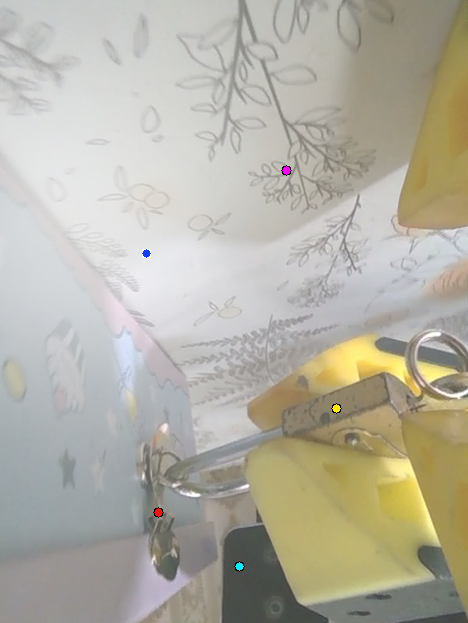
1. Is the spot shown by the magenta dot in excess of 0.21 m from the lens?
Nope.
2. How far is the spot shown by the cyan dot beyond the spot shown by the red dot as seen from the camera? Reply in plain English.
Around 0.058 m, I think.
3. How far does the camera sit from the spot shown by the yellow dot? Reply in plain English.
Maybe 0.096 m.
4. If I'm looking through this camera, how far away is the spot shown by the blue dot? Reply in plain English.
0.112 m or so.
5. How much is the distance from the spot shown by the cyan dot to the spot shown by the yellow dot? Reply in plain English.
Best guess: 0.113 m.
